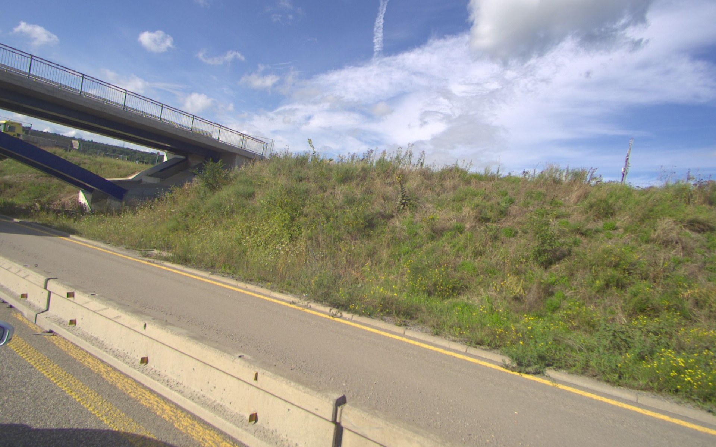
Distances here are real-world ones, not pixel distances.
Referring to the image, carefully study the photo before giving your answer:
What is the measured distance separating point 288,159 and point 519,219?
42.2ft

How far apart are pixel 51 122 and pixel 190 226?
79.7 feet

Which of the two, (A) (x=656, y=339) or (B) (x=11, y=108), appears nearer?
(A) (x=656, y=339)

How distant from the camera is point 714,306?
7097 mm

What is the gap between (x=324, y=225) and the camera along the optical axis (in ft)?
39.6

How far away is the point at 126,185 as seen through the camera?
29118 mm

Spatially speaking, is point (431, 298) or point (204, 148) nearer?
point (431, 298)

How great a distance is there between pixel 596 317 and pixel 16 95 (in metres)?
30.7

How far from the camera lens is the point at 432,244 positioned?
9694 mm

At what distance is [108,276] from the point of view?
726cm

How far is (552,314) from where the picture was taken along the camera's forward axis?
752 cm

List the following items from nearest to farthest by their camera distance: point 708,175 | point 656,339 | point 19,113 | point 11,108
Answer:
point 656,339
point 708,175
point 11,108
point 19,113

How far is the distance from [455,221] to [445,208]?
1.33 m

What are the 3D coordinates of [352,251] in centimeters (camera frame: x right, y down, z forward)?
(-20, 51, 1050)

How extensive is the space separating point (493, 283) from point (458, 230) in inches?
122

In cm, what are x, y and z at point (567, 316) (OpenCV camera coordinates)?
(408, 156, 722)

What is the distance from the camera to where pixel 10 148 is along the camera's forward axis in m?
22.2

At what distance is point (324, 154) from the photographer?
65.1 ft

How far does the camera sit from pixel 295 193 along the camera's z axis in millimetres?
15567

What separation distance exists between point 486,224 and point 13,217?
19672mm

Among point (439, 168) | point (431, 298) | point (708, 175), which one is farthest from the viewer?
point (439, 168)

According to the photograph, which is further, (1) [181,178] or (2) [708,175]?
(1) [181,178]

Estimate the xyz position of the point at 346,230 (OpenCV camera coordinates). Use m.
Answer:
(-0.41, -0.10, 11.95)
